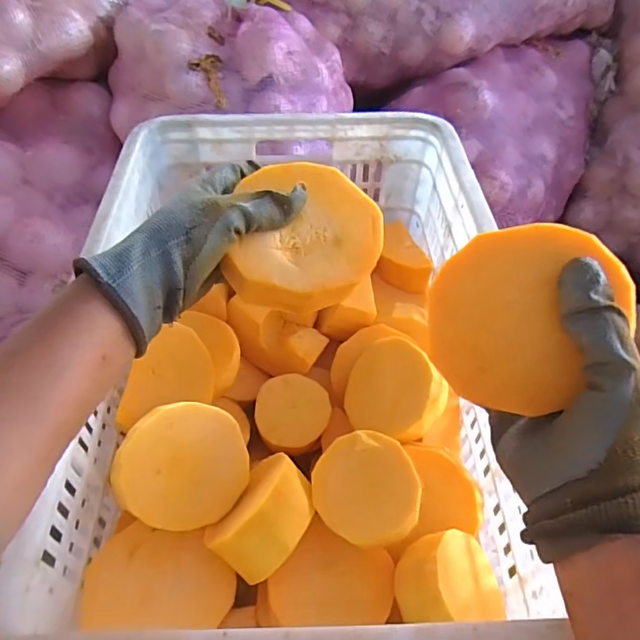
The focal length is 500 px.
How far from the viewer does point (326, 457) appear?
1.307ft

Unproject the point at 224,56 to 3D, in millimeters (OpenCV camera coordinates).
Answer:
(-136, -375, 713)

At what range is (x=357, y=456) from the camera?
39.3 centimetres

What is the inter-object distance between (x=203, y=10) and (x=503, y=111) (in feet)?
1.660

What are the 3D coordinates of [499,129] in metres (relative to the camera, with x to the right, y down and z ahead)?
(0.298, -0.316, 0.829)

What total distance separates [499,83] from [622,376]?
805 millimetres

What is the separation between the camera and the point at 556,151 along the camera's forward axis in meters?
0.853

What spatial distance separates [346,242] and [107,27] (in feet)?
2.137

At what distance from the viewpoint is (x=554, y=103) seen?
2.827 feet

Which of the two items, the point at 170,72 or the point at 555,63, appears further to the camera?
the point at 555,63

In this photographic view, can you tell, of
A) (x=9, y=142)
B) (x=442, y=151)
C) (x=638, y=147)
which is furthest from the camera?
(x=638, y=147)

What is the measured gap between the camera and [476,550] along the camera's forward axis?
391mm

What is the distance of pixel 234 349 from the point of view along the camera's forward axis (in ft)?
1.611

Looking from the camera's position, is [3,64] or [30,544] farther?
[3,64]

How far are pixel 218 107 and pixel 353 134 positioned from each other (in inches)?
9.42

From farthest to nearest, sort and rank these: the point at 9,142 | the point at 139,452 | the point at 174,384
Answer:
the point at 9,142
the point at 174,384
the point at 139,452

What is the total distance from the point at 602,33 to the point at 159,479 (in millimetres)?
1103

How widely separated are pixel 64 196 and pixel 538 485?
2.374 ft

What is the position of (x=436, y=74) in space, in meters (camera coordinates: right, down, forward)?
(0.207, -0.435, 0.887)

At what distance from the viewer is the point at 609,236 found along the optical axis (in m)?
0.976

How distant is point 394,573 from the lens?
0.383m

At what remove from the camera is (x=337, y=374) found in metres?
0.513
